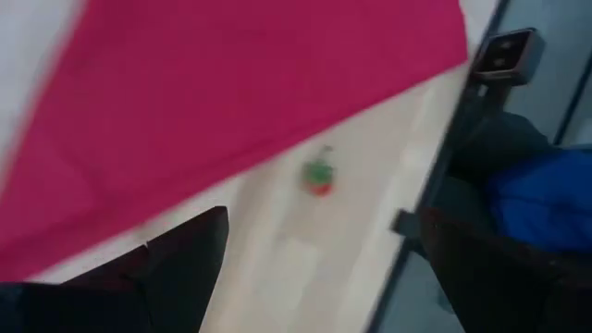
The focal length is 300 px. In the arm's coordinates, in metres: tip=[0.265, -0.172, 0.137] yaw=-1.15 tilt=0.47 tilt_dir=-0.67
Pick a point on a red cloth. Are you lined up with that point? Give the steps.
Red cloth: at (196, 82)
Spot straight below the gripper: (239, 171)
Offset right in the picture ≈ -0.030 m
Offset up in the picture ≈ 0.066 m
Picture right, in the arm's axes = (cos(yaw), sin(yaw)) = (cos(-1.15), sin(-1.15)) = (0.408, -0.913)
Picture up, in the arm's axes = (-sin(yaw), cos(yaw)) = (0.913, 0.408)
Move = offset right × picture right + offset up × picture up = -0.030 × (0.408, -0.913) + 0.066 × (0.913, 0.408) = (0.048, 0.054) m
New position = tip + move = (0.265, -0.172) + (0.048, 0.054) = (0.313, -0.118) m
Length of the move = √(0.048² + 0.054²) = 0.072 m
Lined up (within 0.02 m)? 0.072 ≥ 0.02, so no
